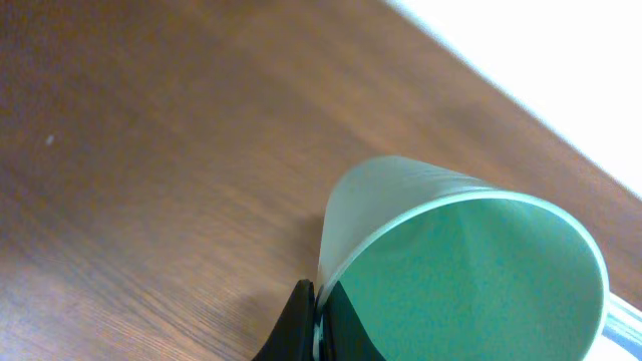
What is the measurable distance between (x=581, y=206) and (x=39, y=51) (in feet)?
2.022

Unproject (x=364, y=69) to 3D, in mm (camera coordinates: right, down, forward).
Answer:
(46, -123, 357)

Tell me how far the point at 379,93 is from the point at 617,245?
0.367 m

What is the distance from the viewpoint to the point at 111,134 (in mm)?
309

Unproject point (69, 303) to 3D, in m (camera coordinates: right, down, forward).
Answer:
(-0.235, 0.113, 0.299)

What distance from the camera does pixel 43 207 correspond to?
297 millimetres

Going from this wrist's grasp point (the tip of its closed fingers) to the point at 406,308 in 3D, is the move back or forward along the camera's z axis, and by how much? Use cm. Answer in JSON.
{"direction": "forward", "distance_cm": 5.0}

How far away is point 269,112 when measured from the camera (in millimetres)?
337

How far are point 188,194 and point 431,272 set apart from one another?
25.0 centimetres

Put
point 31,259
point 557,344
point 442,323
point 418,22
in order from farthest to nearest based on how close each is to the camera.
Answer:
point 418,22
point 31,259
point 442,323
point 557,344

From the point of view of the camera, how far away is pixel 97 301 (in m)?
0.304

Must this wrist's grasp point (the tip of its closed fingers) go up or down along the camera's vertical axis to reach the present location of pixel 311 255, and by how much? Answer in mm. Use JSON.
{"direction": "down", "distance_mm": 44}

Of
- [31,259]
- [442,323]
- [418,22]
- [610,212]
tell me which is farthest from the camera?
[610,212]

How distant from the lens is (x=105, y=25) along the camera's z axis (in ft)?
1.016

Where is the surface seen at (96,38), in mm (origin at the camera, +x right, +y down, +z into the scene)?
(-216, -137, 308)

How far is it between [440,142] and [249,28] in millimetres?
243

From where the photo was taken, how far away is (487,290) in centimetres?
13.5

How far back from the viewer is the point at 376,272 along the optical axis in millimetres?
159

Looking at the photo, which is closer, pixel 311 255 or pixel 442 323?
pixel 442 323

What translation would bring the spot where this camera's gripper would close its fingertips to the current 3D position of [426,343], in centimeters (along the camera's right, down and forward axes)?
(4.3, 3.2, 3.6)

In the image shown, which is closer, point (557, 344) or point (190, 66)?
point (557, 344)

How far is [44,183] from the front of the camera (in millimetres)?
298

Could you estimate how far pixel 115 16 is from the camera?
0.312 m

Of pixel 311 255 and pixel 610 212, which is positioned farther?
pixel 610 212

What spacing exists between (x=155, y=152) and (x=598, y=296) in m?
0.334

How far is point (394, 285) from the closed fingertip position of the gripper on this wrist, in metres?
0.070

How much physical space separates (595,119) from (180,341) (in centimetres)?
54.1
